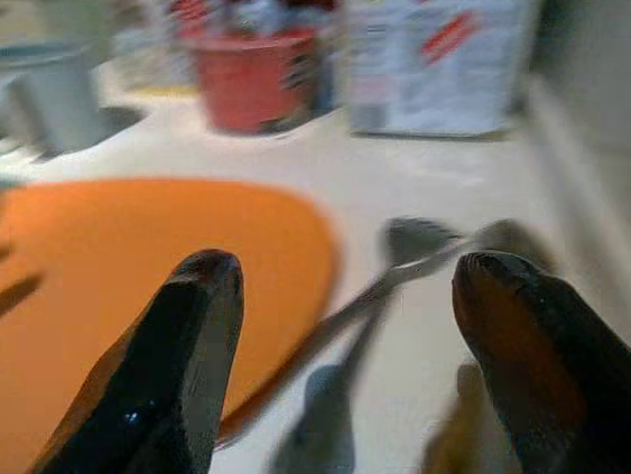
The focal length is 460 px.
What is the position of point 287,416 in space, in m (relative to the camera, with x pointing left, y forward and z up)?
(0.011, 0.173, -0.068)

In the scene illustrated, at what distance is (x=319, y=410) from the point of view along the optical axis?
0.574ft

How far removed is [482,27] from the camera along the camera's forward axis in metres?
0.331

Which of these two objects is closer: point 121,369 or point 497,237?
point 121,369

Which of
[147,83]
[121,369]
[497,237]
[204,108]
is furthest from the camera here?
[147,83]

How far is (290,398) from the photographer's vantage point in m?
0.179

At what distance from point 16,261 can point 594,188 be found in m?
0.319

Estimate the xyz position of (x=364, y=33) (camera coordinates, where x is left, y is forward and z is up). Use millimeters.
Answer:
(-38, 352, 160)

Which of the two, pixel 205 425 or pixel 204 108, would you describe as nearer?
pixel 205 425

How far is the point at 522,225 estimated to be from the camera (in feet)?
0.896

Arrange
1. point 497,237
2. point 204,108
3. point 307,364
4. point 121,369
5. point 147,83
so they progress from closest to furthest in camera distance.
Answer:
point 121,369
point 307,364
point 497,237
point 204,108
point 147,83

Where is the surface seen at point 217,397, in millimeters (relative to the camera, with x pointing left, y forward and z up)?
(18, 83, -29)

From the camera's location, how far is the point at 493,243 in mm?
256

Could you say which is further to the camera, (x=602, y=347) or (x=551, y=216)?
(x=551, y=216)

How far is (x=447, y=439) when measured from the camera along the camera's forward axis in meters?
0.166

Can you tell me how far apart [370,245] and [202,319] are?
0.638 feet

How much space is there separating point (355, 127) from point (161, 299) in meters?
0.344

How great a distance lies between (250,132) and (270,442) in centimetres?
29.7

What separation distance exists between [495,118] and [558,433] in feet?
1.129

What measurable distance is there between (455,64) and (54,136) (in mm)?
332

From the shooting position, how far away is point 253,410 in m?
0.174

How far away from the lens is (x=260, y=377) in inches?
6.92

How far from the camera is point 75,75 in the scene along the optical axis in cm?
36.8
